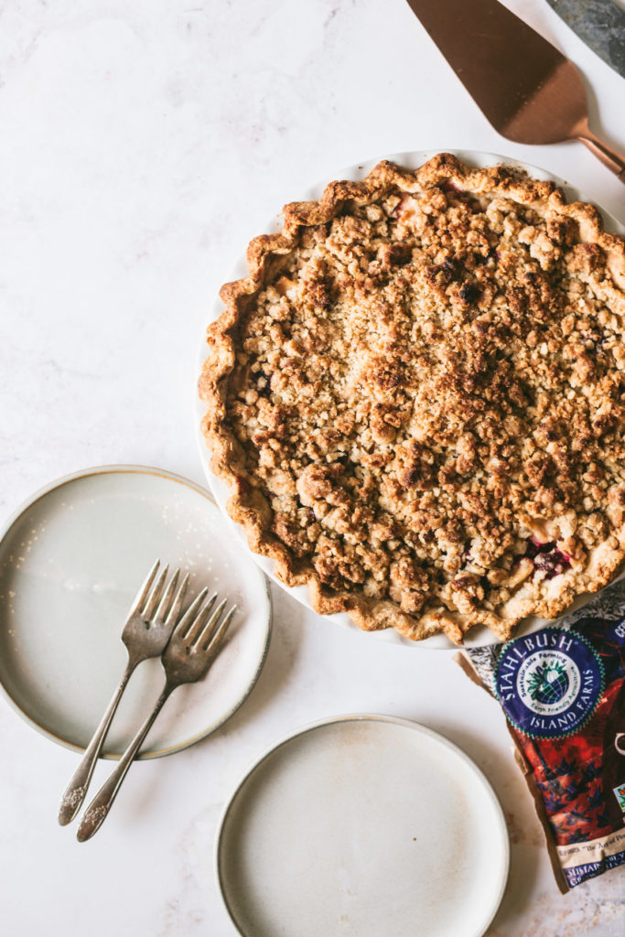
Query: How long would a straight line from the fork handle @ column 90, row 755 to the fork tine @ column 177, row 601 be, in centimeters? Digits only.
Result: 10.5
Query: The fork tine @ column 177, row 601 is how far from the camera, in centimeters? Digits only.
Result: 58.3
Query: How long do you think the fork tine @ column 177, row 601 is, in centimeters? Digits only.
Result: 3.3
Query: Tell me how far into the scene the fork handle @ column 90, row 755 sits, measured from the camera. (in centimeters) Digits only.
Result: 57.9
